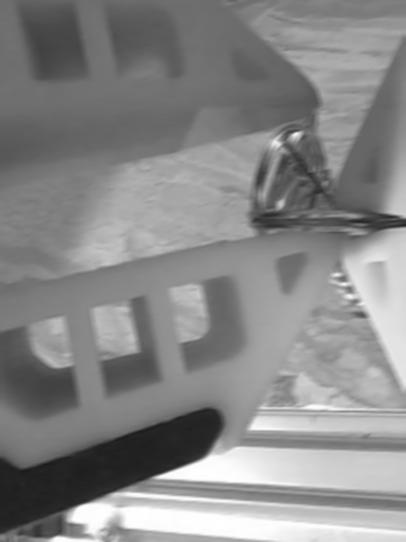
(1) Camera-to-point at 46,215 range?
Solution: Roughly 17.1 in
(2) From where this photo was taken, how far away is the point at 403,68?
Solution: Roughly 2.9 in
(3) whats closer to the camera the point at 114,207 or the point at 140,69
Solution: The point at 140,69
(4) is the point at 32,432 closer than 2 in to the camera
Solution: No
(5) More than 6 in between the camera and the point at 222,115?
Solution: No
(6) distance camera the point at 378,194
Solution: Roughly 3.2 in
